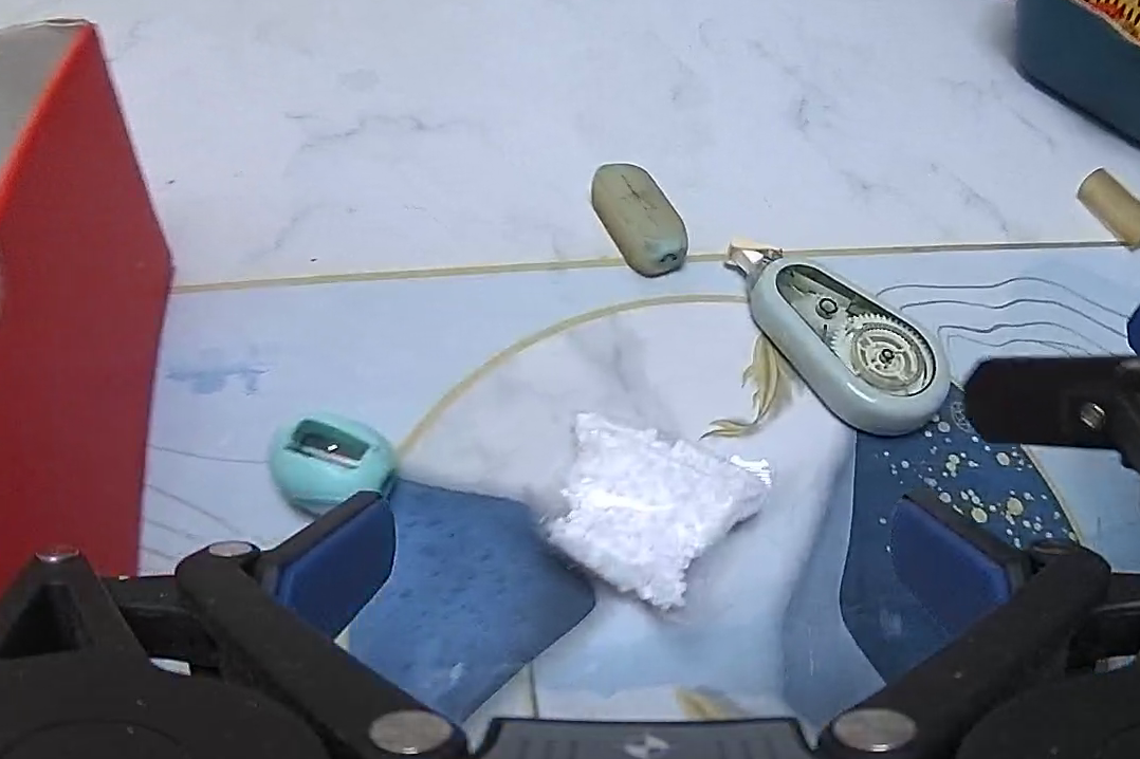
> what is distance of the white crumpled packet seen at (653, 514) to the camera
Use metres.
About 0.221 m.
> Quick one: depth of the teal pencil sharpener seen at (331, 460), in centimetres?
The teal pencil sharpener seen at (331, 460) sits about 21.2 cm away.
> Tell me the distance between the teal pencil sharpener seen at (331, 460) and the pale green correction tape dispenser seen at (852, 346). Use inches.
Approximately 7.0 in.
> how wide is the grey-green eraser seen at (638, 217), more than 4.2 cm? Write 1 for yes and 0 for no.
0
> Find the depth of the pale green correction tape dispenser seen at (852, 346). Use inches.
I'd say 10.9 in.
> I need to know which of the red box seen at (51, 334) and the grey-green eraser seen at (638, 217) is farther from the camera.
My answer is the grey-green eraser.
